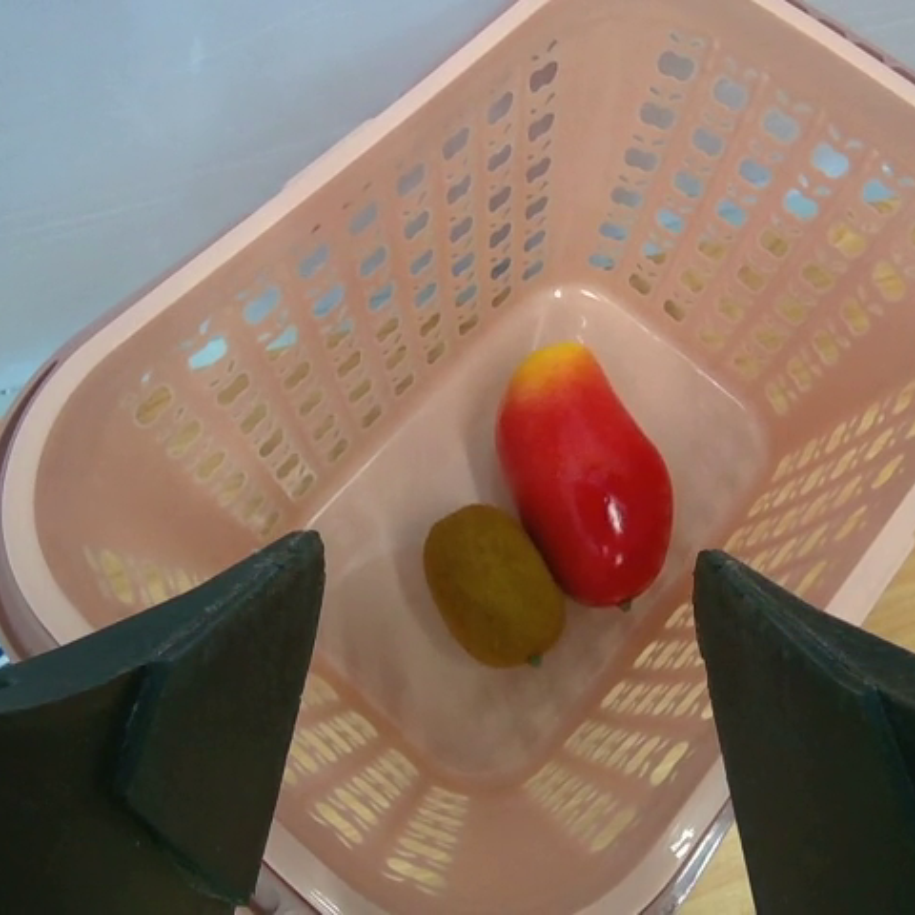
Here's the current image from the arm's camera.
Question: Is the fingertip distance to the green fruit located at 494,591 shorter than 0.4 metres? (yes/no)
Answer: yes

